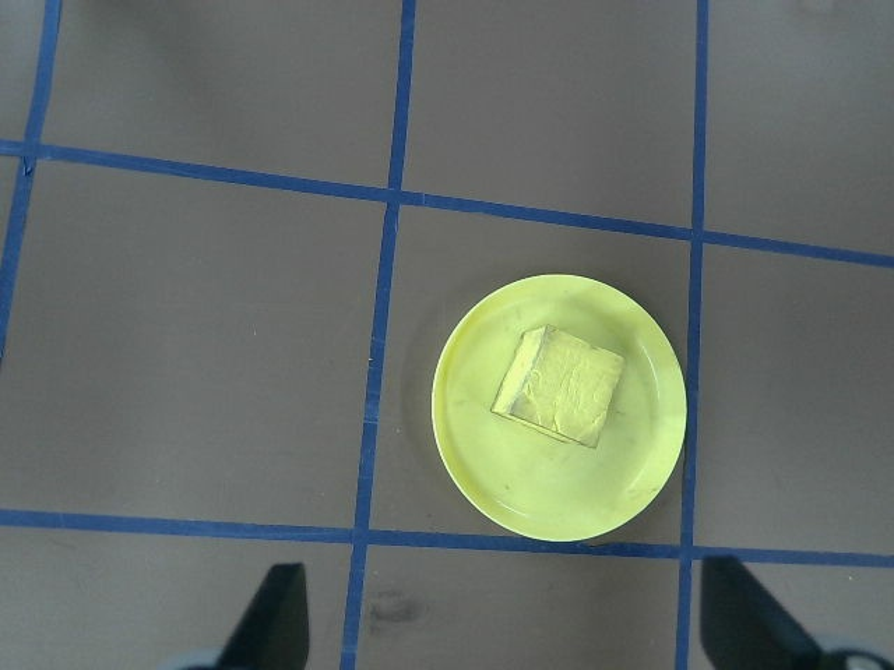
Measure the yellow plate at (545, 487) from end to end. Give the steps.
Real span ≈ 18.4 cm
Endpoints: (558, 275), (558, 540)
Span in the image = 540 − 275 = 265 px
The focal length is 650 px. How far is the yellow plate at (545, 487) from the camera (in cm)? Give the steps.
Distance = focal length × real span / span in the image = 650 × 18.4 / 265 = 45.1 cm
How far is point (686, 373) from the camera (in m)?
0.484
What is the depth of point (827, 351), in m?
0.506
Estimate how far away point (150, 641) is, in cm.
40.6
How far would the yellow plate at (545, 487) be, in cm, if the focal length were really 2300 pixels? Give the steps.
Distance = focal length × real span / span in the image = 2300 × 18.4 / 265 = 159.7 cm
